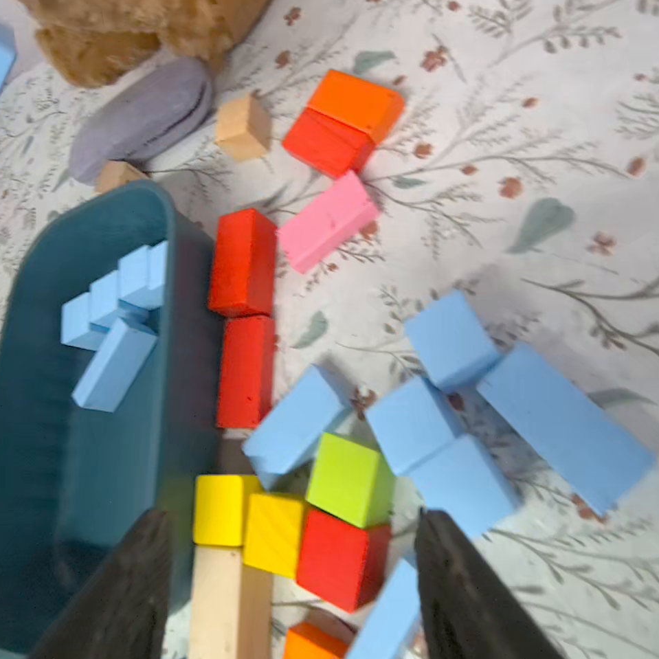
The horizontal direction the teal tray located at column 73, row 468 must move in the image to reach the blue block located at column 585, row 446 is right.
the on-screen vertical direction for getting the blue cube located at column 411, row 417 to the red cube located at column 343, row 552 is down
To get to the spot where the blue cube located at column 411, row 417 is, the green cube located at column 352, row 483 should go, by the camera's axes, 0.03 meters right, 0.03 meters up and 0.00 meters back.
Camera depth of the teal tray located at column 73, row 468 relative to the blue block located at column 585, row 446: farther.
